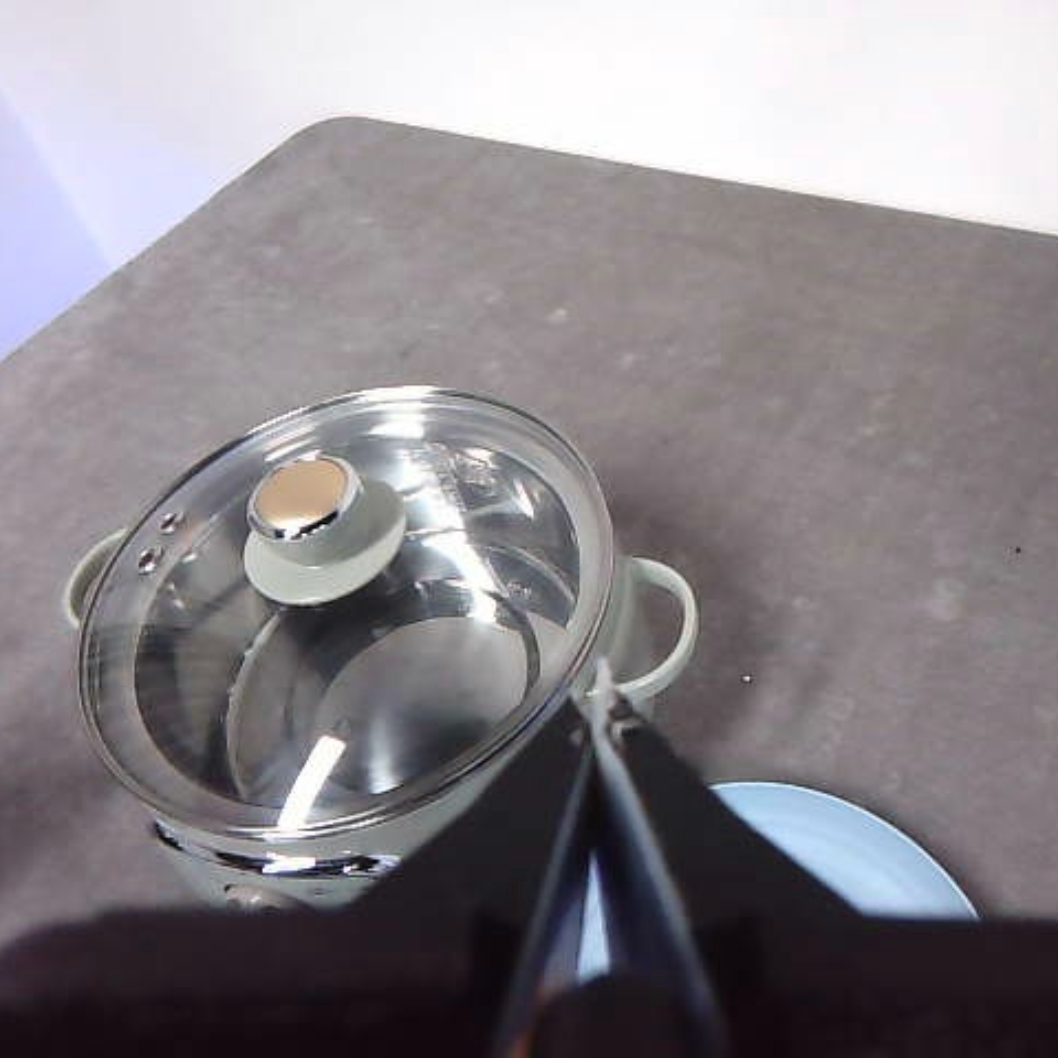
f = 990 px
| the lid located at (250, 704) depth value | 50.9 centimeters |
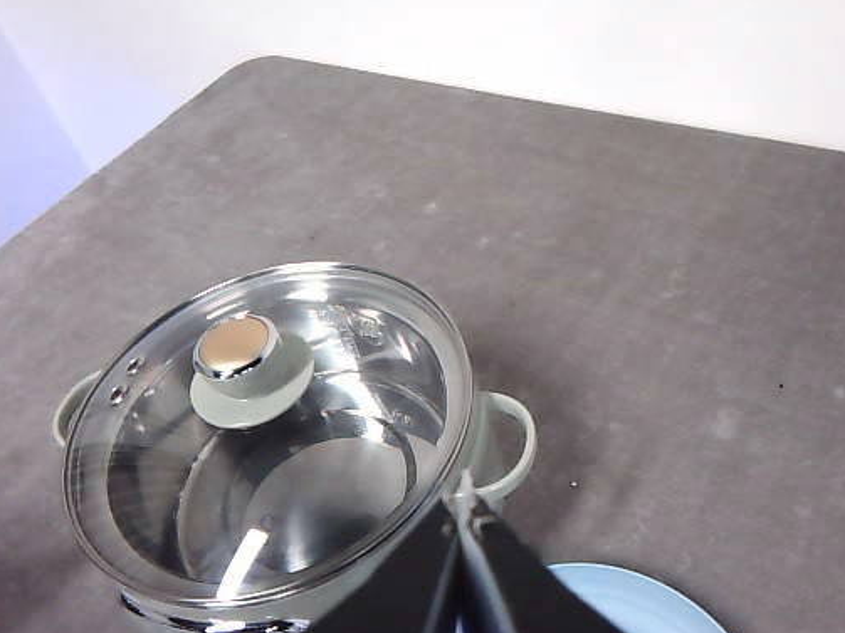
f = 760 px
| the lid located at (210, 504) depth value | 51.5 centimeters |
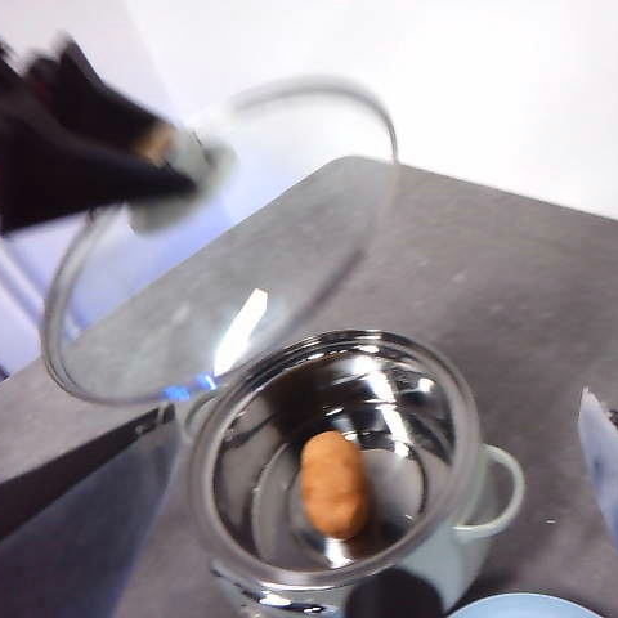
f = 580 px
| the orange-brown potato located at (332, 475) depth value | 46.7 centimeters |
